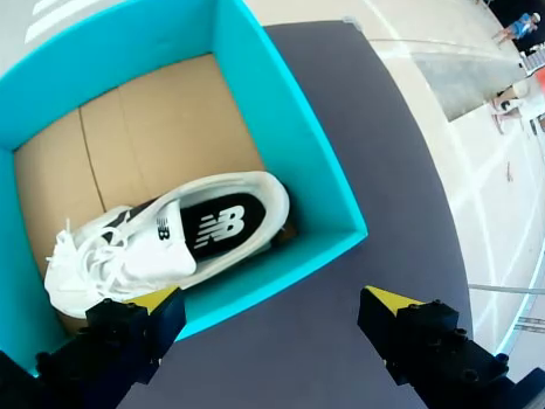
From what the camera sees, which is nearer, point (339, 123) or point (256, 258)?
point (256, 258)

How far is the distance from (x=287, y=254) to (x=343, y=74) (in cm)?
32.2

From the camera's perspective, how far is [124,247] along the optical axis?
0.175m

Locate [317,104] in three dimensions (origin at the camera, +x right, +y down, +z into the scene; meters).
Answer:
(0.067, -0.149, 0.343)

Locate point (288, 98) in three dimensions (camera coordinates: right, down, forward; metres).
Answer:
(0.013, -0.087, 0.190)

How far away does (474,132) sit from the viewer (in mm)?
1639

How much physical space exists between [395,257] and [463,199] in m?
1.671

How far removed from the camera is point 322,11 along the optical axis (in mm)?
1324

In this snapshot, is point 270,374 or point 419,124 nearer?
point 270,374

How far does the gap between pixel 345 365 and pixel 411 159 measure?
359 mm

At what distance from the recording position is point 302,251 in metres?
0.203

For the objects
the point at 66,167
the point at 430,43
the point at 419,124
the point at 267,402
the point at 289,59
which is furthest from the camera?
the point at 430,43

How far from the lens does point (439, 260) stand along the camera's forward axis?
1.230 feet

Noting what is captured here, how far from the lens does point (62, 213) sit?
9.18 inches

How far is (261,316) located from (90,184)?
274 millimetres

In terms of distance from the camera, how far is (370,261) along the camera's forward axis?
335 millimetres

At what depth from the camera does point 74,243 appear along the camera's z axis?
18.4 cm
